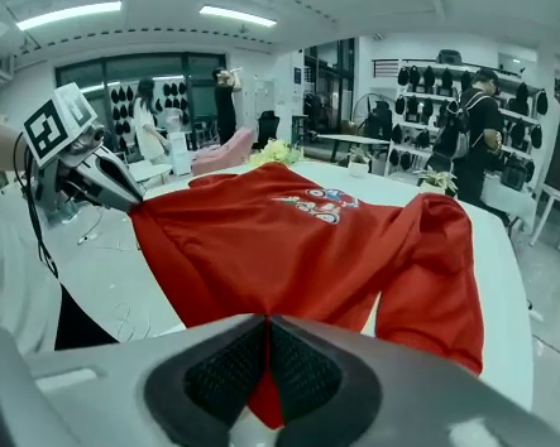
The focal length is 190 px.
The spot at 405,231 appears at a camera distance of 24 centimetres.
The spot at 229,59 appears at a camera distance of 339 centimetres.
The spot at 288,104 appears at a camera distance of 468 centimetres.
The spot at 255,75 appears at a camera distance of 385 centimetres.
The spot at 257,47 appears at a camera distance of 348 centimetres.
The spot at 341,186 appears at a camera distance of 50 centimetres.
